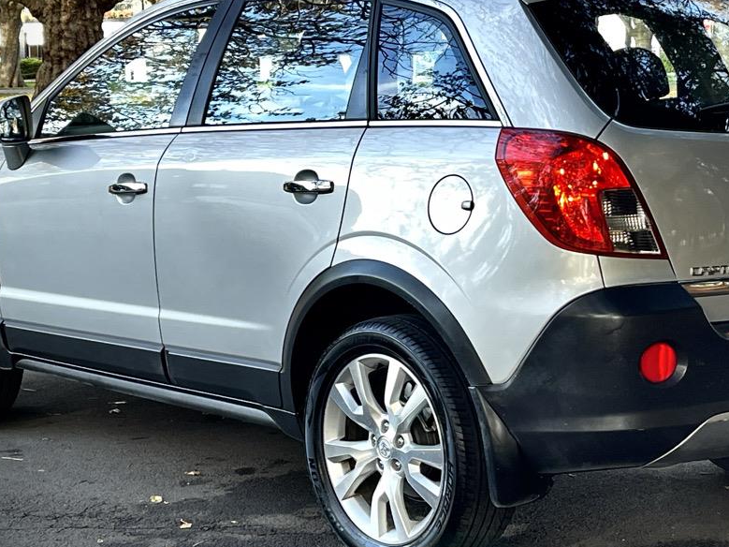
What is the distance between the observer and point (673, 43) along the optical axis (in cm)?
450

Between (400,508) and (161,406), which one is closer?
(400,508)

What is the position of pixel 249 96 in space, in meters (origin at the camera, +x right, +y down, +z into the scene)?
(-0.40, -0.62, 5.15)

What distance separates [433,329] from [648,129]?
0.85 m

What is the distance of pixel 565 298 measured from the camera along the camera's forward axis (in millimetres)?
4022

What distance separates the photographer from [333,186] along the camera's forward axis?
467cm

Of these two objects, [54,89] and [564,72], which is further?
[54,89]

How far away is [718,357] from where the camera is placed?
4.07m

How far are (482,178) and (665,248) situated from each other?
1.82 ft

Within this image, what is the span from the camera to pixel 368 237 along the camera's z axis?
452 cm

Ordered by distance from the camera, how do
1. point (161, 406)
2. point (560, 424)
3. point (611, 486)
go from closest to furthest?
1. point (560, 424)
2. point (611, 486)
3. point (161, 406)

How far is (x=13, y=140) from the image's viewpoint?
6.03 meters

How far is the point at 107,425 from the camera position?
263 inches

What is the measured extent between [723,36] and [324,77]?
4.27 ft

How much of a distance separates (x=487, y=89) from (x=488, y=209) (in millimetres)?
390

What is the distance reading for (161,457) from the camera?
6.08 meters

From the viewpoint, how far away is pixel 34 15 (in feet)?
125

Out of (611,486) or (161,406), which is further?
(161,406)

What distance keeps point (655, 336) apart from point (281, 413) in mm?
1477

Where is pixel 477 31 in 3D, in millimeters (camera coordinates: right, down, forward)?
(338, -723, 4407)

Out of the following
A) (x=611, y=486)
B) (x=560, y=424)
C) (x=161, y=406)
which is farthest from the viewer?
(x=161, y=406)

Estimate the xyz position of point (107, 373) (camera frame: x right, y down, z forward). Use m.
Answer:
(-0.99, 0.38, 5.77)

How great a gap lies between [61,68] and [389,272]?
27613 mm
